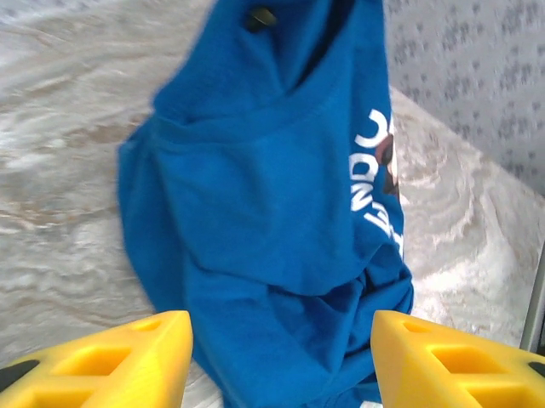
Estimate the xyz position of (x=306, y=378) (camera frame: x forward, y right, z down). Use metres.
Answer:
(0.233, 0.021, 0.122)

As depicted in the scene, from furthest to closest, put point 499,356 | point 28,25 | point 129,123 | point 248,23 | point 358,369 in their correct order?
point 28,25
point 129,123
point 358,369
point 248,23
point 499,356

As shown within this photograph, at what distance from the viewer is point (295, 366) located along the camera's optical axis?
0.234 meters

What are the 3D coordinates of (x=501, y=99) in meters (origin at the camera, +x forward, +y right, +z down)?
(0.558, 0.381, -0.177)

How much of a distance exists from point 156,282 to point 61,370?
0.717 ft

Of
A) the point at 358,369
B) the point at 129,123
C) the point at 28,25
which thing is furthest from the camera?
the point at 28,25

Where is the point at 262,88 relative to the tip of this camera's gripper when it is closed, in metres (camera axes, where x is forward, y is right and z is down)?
(0.119, -0.010, -0.109)

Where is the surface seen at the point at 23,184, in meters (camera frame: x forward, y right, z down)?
(0.306, -0.235, -0.018)

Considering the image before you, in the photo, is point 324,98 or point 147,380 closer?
point 147,380

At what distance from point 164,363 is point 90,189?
0.297 m

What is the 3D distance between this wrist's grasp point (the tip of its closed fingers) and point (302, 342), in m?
0.175

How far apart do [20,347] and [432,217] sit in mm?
447

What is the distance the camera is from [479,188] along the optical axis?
0.503m

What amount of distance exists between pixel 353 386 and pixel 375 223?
0.133m

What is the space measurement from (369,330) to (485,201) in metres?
0.327

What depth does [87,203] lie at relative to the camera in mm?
314

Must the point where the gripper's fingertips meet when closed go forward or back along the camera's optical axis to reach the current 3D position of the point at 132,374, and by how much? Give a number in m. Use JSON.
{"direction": "back", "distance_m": 0.032}

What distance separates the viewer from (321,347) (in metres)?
0.252

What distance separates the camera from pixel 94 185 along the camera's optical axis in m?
0.326

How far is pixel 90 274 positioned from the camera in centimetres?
28.1

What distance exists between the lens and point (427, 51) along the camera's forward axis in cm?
58.9

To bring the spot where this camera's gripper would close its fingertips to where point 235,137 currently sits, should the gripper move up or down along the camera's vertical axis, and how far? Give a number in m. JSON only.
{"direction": "up", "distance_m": 0.078}

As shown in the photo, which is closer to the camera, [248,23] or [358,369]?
[248,23]

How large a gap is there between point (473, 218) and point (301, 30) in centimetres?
38.5

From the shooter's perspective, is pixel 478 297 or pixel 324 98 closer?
pixel 324 98

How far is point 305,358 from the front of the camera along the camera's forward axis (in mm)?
241

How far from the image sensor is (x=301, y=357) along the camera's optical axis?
239 mm
